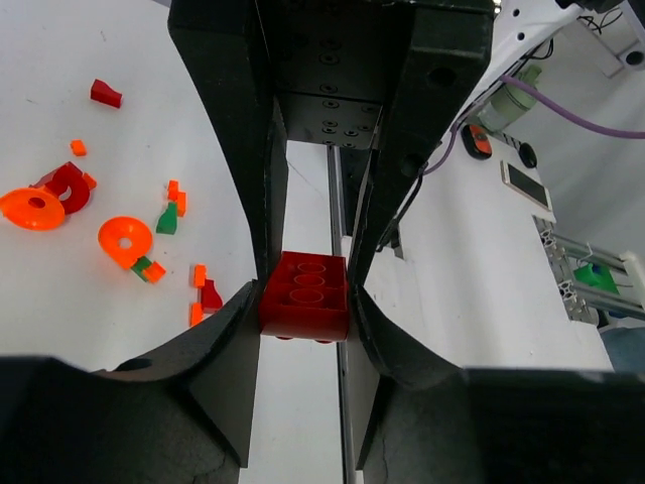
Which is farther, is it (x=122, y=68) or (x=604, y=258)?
(x=604, y=258)

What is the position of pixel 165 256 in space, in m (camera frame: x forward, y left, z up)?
(0.414, 0.164, -0.013)

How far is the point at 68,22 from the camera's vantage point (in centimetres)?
49.2

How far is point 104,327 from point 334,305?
295 mm

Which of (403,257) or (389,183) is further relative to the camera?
(403,257)

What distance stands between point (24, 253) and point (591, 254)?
3.279 feet

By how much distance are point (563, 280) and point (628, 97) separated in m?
0.54

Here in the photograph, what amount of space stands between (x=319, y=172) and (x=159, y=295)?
301 millimetres

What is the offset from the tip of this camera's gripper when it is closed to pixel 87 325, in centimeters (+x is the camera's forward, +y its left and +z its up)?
(20.0, 20.3, -5.4)

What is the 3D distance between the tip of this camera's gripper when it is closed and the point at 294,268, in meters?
0.03

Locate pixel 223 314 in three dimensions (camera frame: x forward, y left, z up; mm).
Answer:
(109, 27, -19)

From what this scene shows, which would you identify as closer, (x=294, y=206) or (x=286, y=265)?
(x=286, y=265)

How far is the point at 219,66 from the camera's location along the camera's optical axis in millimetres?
108

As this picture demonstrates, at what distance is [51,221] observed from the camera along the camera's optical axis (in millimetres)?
366

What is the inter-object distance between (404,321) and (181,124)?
391 millimetres

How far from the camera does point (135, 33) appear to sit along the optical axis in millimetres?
540

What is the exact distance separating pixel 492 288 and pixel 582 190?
837 millimetres

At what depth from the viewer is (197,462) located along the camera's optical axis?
0.07 meters

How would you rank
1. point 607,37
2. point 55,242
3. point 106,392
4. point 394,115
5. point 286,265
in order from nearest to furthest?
point 106,392 → point 394,115 → point 286,265 → point 55,242 → point 607,37

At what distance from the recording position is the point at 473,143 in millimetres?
842

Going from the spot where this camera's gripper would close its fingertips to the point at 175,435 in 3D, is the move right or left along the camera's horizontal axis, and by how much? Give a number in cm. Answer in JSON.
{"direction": "left", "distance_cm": 1.6}

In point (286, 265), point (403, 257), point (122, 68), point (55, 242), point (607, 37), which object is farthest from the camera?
point (607, 37)

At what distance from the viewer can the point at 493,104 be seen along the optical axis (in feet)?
2.98

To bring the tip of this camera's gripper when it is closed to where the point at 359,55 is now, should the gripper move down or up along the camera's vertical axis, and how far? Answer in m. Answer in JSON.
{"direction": "up", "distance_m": 0.076}

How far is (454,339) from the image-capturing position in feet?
1.89

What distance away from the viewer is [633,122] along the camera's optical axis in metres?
1.02

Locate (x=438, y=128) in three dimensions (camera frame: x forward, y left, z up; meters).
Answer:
(0.119, -0.036, 0.035)
